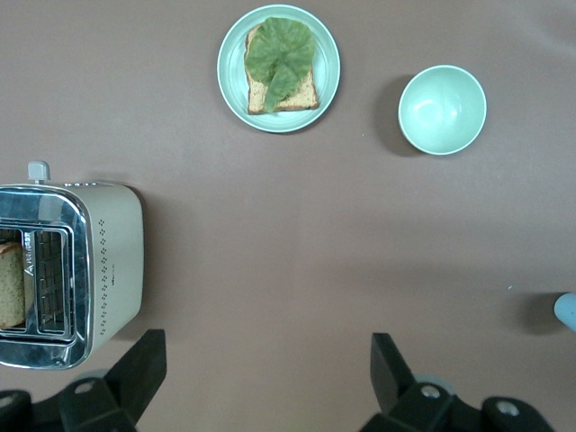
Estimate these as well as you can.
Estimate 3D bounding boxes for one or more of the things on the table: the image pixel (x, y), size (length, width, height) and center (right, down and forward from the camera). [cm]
1. mint green plate: [231, 78]; [19.6, 19.6, 2.0]; [-1.5, -23.9, 57.6] cm
2. light blue cup: [443, 109]; [13.2, 12.7, 5.0]; [24.4, -16.8, 56.2] cm

